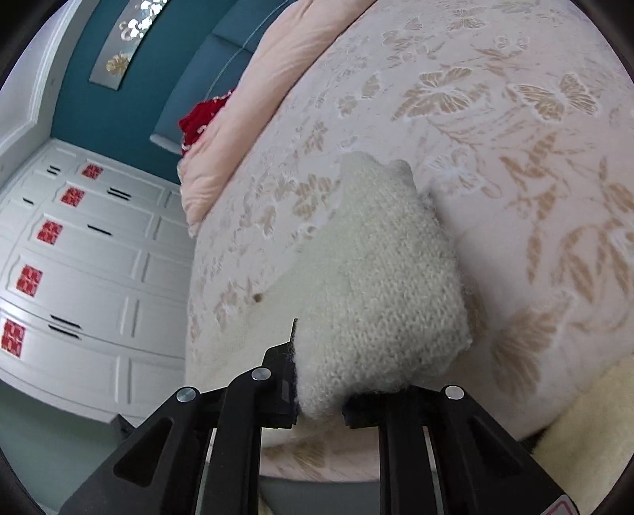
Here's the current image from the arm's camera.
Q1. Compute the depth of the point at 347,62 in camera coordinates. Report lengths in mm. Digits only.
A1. 508

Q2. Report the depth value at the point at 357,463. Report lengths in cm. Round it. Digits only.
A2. 20

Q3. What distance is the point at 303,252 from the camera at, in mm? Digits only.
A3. 367

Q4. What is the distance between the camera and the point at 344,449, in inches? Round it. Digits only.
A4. 8

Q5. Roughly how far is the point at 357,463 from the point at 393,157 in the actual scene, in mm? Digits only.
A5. 366

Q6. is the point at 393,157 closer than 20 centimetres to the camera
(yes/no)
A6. No.

